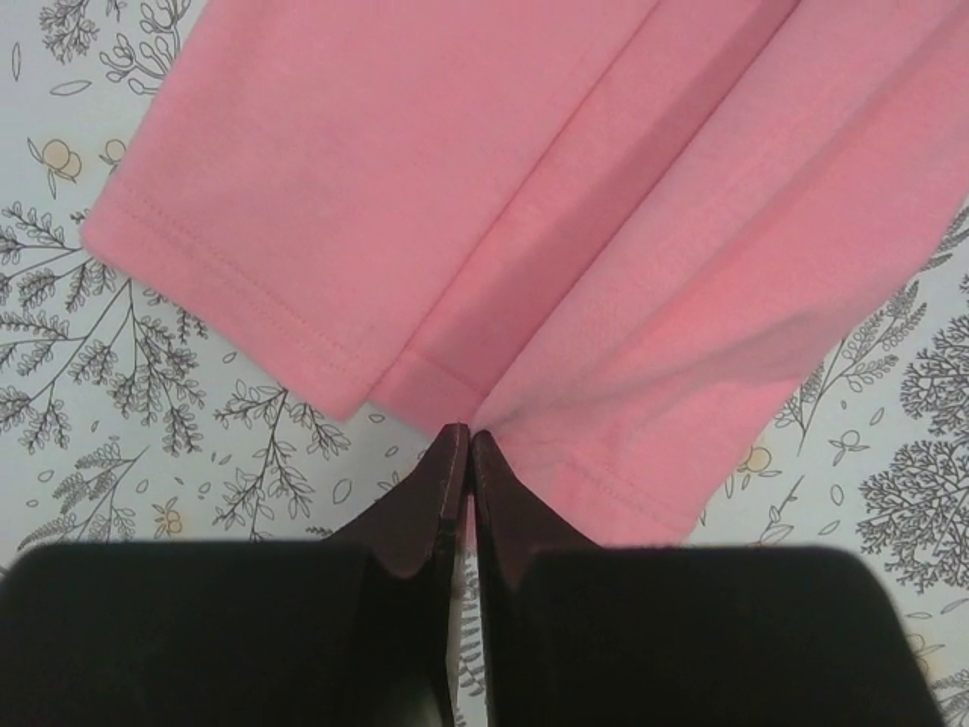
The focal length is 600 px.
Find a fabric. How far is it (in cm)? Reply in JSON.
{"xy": [677, 234], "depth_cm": 15.1}
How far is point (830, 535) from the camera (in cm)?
20.2
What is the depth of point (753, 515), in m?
0.203
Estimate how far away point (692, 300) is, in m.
0.161
